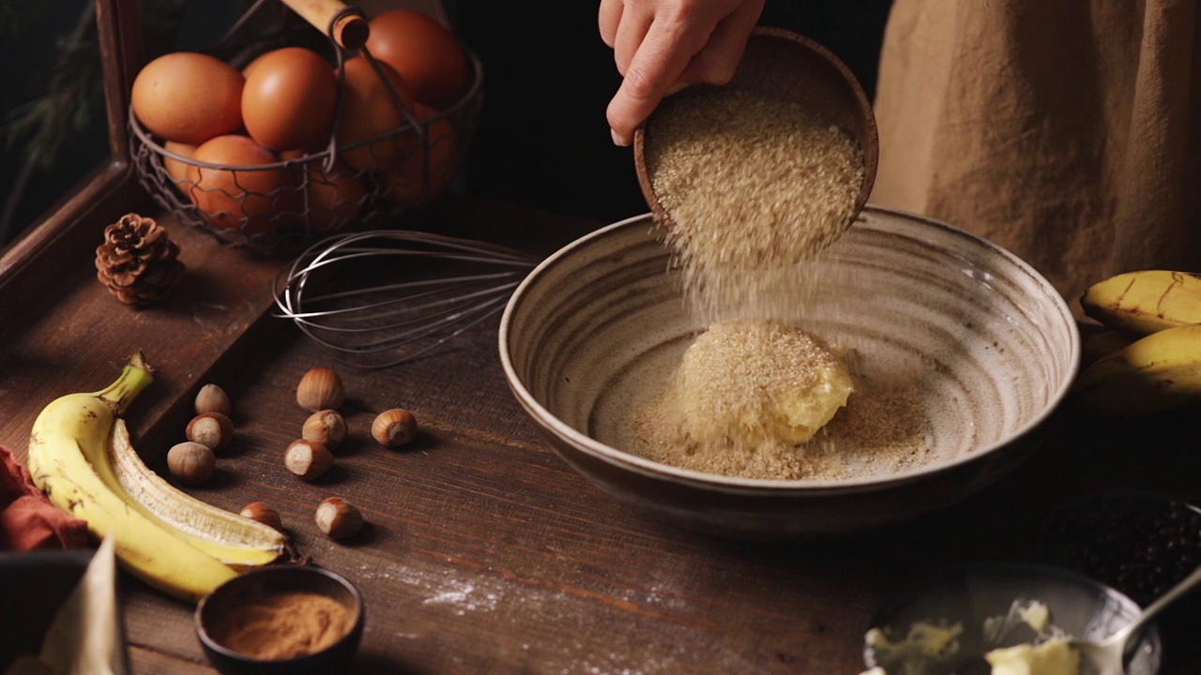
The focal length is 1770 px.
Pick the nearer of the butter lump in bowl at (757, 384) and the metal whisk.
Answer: The butter lump in bowl.
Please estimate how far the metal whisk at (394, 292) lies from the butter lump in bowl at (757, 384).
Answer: 26.1 centimeters.
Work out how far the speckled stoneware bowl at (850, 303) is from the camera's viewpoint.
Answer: 93.2 centimeters.
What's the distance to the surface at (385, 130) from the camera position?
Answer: 99.7 centimeters.
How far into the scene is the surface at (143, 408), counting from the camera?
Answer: 89.0 centimeters.
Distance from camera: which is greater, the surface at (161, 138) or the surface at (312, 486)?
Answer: The surface at (161, 138).
